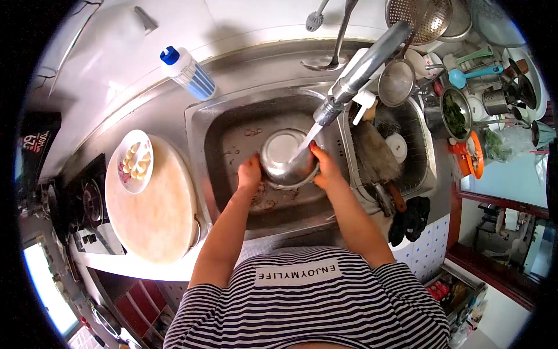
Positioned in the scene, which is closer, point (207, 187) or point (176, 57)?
point (176, 57)

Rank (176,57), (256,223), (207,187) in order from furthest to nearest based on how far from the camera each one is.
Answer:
(256,223)
(207,187)
(176,57)

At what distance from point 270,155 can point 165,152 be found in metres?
0.29

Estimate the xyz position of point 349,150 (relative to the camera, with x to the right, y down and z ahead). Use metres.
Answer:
(0.161, -0.083, 0.445)

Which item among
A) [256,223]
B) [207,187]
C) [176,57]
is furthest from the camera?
[256,223]

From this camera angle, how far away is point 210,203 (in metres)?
0.44

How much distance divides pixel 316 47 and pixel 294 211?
0.51 metres

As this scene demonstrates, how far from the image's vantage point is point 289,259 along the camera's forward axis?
28.8 cm

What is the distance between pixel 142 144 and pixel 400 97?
2.145 feet

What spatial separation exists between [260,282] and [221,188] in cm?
44.7

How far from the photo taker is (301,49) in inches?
15.35

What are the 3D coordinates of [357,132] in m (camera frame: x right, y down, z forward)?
(0.208, -0.148, 0.494)

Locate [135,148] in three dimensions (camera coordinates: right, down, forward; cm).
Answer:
(-44.9, -9.8, 37.3)

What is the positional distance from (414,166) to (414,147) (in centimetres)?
6.5

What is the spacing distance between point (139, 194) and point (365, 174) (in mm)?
677

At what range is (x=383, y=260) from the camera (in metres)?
0.28

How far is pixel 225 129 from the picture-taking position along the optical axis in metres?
0.57

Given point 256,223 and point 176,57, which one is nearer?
point 176,57

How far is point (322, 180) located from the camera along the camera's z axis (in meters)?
0.43

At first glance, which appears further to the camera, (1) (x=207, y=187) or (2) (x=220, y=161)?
(2) (x=220, y=161)

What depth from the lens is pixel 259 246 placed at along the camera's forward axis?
44.5cm

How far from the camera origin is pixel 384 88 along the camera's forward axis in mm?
268

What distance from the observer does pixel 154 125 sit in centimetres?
53.3
